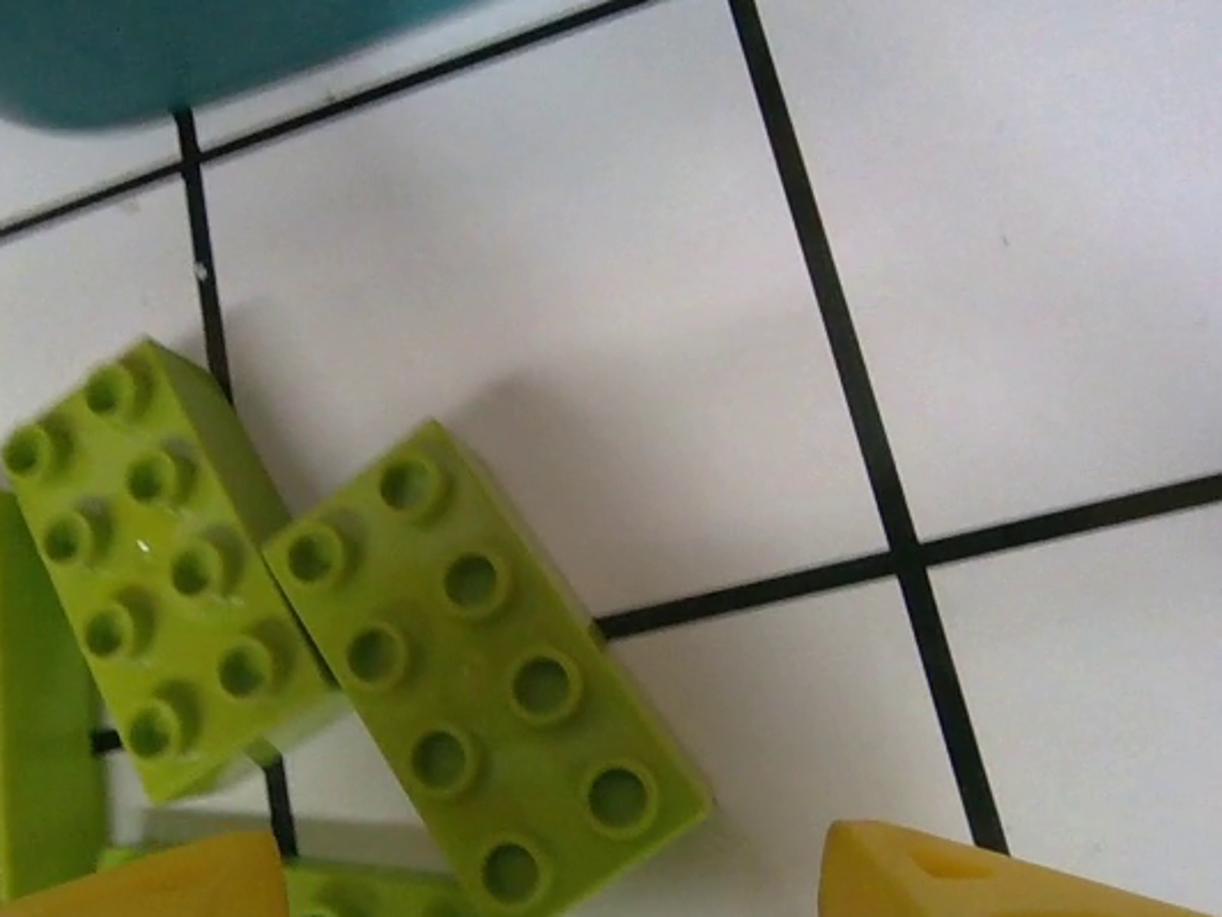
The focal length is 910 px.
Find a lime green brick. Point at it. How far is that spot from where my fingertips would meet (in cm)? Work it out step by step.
Where the fingertips would meet: at (547, 877), depth ≈ 9.3 cm
Lime green brick: at (545, 775), depth ≈ 11.3 cm
Ahead = object depth - fingertip depth = 11.3 - 9.3 = 2.0 cm
Right of the fingertips ≈ 0.0 cm
Down from the fingertips ≈ -0.6 cm
Total distance = √(ahead² + right² + down²) = √(2.0² + 0.0² + (-0.6)²) = 2.1 cm
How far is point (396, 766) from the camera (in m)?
0.12
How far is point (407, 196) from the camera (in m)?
0.15
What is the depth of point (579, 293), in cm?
14.3
